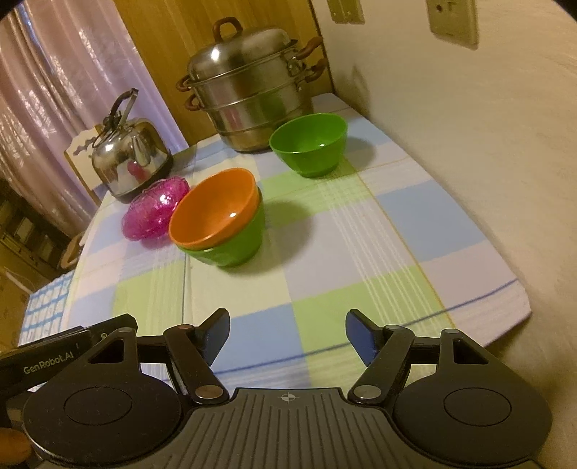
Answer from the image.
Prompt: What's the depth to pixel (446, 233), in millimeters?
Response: About 339 millimeters.

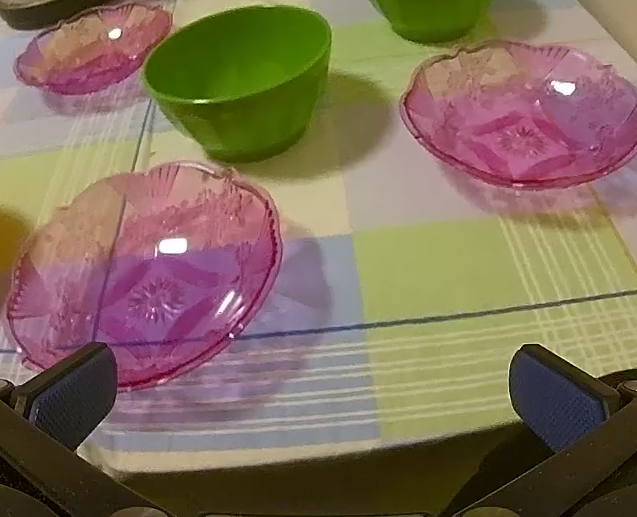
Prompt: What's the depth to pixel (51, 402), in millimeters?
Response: About 98 millimeters.

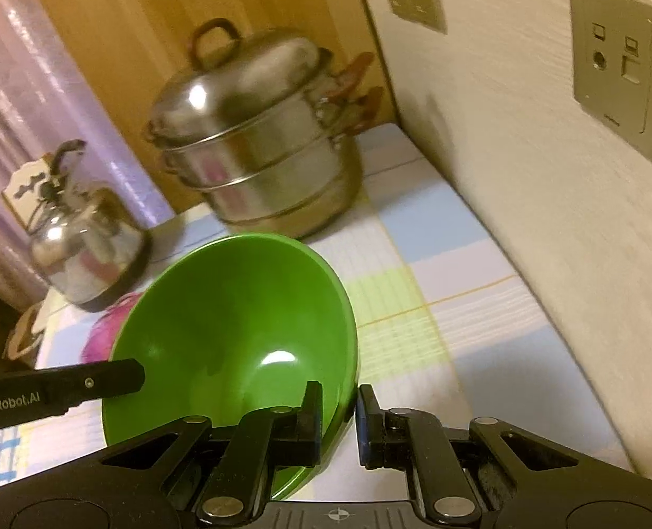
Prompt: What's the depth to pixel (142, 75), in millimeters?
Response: About 599 millimeters.

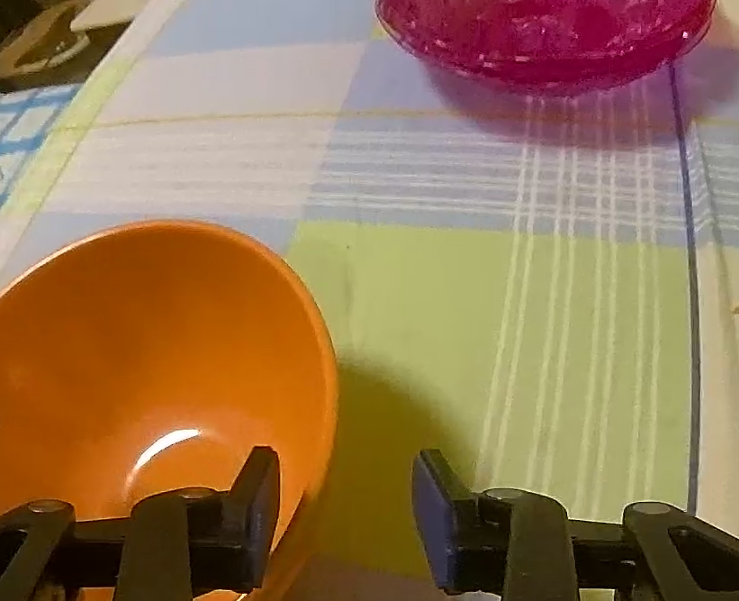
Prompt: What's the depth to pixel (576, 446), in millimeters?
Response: About 225 millimeters.

